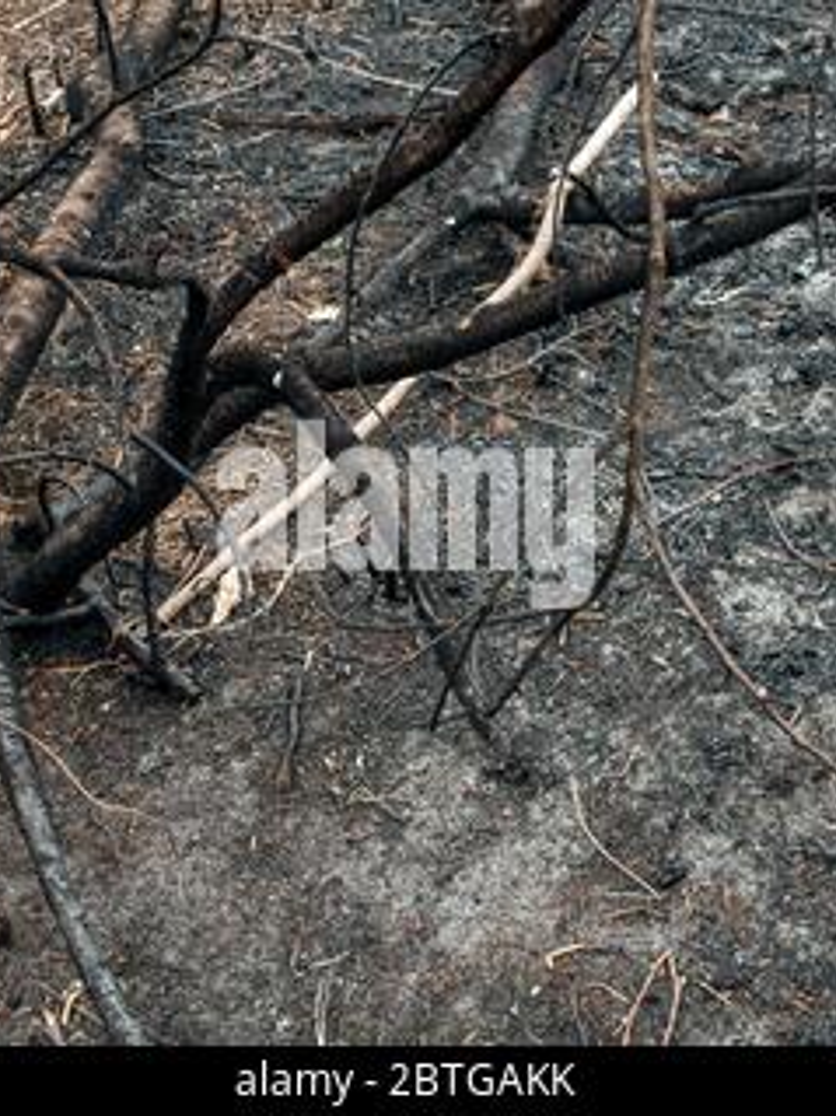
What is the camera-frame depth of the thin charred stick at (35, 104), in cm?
389.3
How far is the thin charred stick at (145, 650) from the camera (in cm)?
283.6
